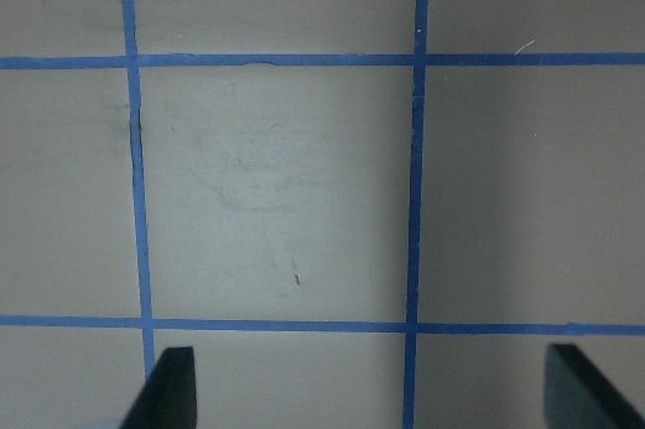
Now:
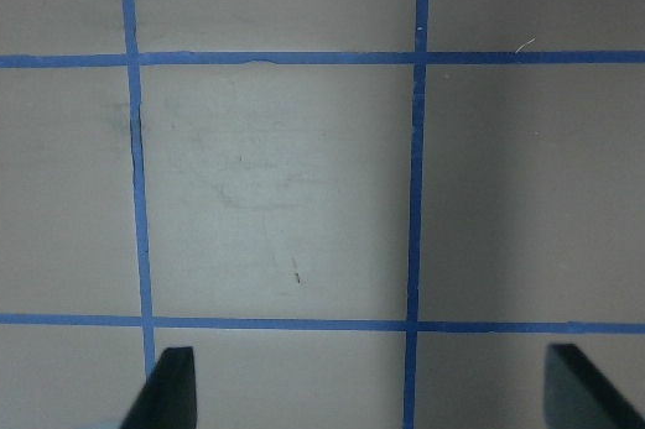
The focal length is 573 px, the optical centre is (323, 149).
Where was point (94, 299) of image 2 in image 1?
[94, 301]
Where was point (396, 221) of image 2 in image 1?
[396, 223]
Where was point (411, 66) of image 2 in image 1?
[411, 68]
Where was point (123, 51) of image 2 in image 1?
[122, 53]
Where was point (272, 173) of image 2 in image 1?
[272, 175]
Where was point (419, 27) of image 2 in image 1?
[418, 29]
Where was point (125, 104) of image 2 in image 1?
[125, 106]
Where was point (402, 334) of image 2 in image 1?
[402, 336]
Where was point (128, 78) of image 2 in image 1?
[127, 80]
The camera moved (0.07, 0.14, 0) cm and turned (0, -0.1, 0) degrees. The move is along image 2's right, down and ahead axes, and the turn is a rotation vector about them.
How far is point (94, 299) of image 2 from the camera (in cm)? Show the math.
Same point in image 1: (94, 301)
Lens distortion: small
Without the rotation = (94, 301) rotated by (0, 0.1, 0) degrees = (95, 301)
Disparity in y = 301 − 299 = 2 px, too small to triangulate
Depth ≈ 52.2 cm
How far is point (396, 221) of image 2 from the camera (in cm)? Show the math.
Same point in image 1: (396, 223)
Lens distortion: small
Without the rotation = (396, 223) rotated by (0, 0.1, 0) degrees = (397, 223)
Disparity in y = 223 − 221 = 2 px, too small to triangulate
Depth ≈ 49.8 cm
